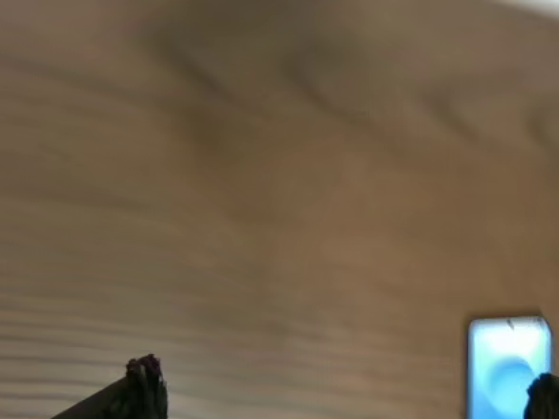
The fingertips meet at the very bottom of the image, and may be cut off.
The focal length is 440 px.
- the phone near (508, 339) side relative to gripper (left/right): Right
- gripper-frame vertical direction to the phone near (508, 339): Down
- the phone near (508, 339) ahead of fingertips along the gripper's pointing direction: 7.9 in
